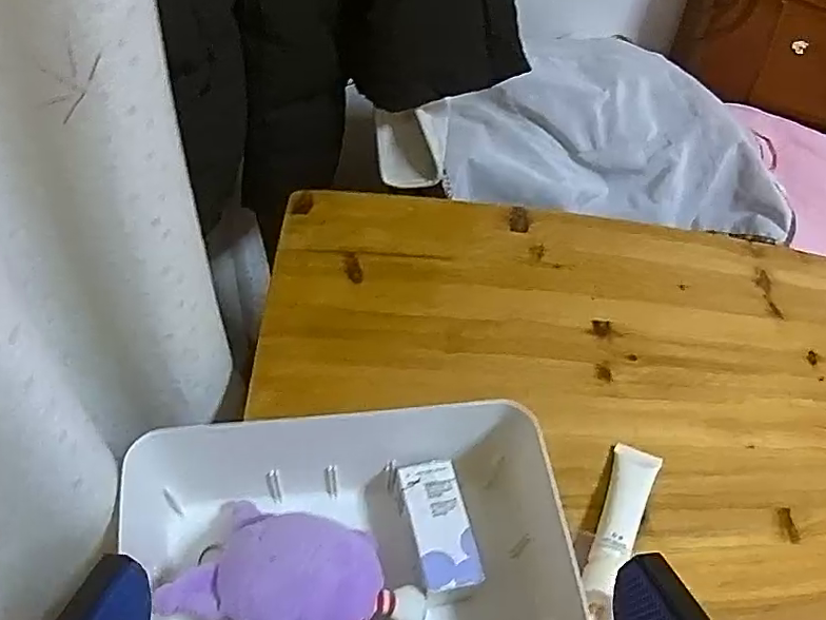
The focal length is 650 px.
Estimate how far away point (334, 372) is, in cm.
47.7
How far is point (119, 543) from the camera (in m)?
0.288
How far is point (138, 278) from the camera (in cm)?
31.7
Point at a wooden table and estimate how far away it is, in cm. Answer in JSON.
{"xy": [690, 357], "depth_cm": 49.9}
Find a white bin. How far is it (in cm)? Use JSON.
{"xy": [332, 430], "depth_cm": 35.6}
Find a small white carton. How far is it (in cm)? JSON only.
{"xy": [443, 526], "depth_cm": 35.7}
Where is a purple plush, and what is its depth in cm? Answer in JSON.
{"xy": [300, 579], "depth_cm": 30.4}
